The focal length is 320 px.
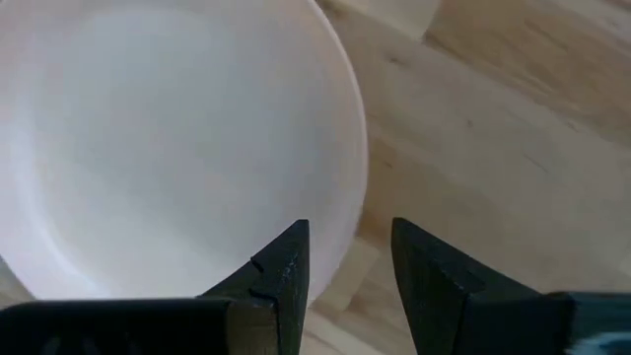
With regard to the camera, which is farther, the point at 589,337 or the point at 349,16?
the point at 349,16

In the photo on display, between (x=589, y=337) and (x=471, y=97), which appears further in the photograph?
(x=471, y=97)

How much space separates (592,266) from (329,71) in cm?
14.2

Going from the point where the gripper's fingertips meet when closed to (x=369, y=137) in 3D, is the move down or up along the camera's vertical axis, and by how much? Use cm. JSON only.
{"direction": "up", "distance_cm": 3.7}

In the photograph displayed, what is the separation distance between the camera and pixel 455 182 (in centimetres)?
14.1

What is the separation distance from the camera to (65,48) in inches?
6.17

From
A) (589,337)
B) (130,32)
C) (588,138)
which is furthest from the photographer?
(130,32)

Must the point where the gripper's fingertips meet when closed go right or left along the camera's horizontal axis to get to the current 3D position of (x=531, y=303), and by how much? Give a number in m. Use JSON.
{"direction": "right", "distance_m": 0.019}

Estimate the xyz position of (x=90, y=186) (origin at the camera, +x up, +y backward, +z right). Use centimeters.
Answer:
(-0.5, -16.5, -12.0)

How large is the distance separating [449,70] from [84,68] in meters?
0.175

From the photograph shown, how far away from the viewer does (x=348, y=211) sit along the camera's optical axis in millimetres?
147

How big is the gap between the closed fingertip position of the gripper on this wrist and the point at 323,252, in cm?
4.5

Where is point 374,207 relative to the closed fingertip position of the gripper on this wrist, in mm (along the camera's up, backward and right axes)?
(5, -38, 14)

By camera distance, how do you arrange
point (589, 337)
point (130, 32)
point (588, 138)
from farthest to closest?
1. point (130, 32)
2. point (588, 138)
3. point (589, 337)

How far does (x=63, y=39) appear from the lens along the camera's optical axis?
155mm

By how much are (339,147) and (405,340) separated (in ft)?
0.319

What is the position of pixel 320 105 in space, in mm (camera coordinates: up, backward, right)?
(33, -144, 0)

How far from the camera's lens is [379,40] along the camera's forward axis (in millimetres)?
139

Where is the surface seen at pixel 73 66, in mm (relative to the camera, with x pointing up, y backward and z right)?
(56, -159, -124)

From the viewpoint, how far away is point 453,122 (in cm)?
13.8

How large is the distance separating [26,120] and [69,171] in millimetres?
32

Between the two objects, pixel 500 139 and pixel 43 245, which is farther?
pixel 43 245

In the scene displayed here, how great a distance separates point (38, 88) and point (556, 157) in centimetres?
24.7

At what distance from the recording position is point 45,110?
16.3cm

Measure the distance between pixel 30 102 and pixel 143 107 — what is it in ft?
0.198

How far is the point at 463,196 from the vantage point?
0.141 metres

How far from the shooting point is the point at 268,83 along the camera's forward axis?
0.146 metres
